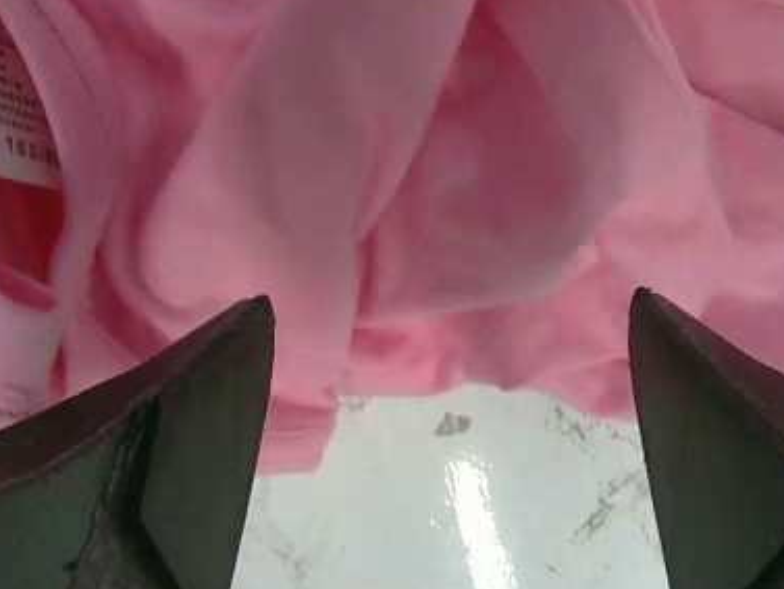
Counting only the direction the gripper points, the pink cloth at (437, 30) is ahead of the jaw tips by 42 mm.
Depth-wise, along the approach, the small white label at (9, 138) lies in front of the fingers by 13 mm.
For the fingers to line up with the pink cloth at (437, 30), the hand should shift 2 mm left.
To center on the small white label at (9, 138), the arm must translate left.
